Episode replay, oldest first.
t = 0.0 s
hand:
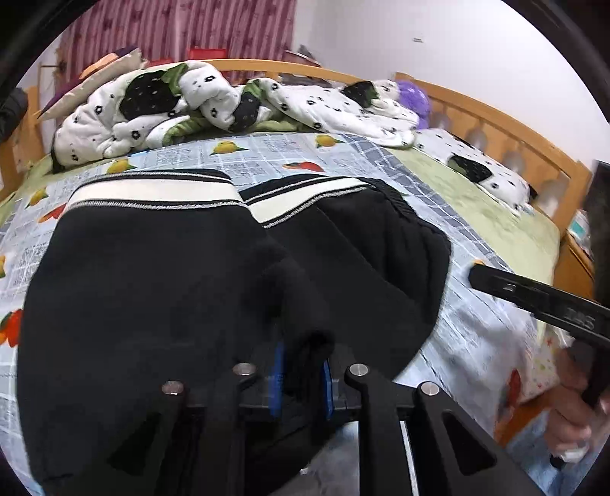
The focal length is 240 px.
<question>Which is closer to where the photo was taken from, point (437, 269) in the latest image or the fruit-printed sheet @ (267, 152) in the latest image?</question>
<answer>point (437, 269) in the latest image</answer>
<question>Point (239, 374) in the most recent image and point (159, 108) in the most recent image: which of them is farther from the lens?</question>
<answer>point (159, 108) in the most recent image</answer>
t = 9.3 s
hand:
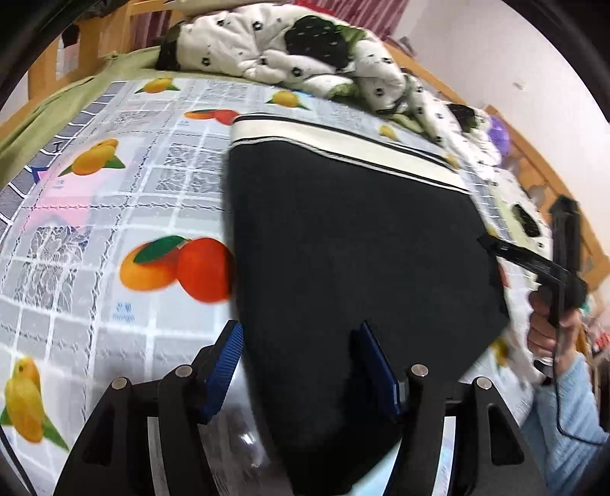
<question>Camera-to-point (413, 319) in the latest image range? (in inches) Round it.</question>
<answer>6 inches</answer>
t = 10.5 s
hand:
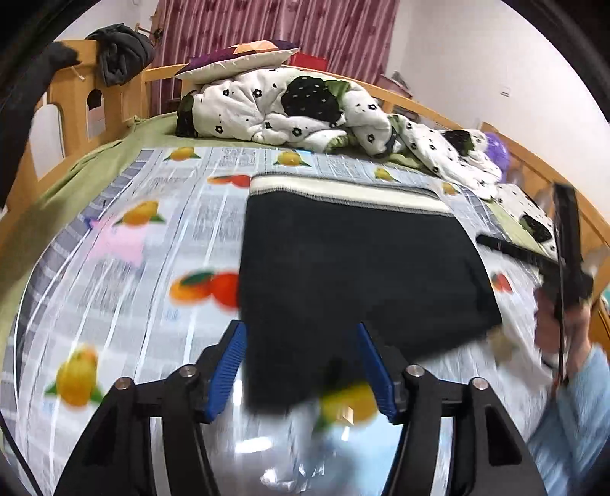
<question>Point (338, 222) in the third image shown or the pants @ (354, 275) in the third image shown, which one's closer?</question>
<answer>the pants @ (354, 275) in the third image shown</answer>
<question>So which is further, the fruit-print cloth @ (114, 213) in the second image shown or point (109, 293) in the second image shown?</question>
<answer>the fruit-print cloth @ (114, 213) in the second image shown</answer>
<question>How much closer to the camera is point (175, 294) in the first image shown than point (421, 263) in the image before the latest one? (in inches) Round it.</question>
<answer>1 inch</answer>
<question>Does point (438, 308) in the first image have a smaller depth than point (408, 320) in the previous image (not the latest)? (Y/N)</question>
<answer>N</answer>
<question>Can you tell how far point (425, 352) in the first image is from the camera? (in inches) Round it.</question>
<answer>7 inches</answer>
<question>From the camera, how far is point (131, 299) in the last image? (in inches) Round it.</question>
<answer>7 inches</answer>
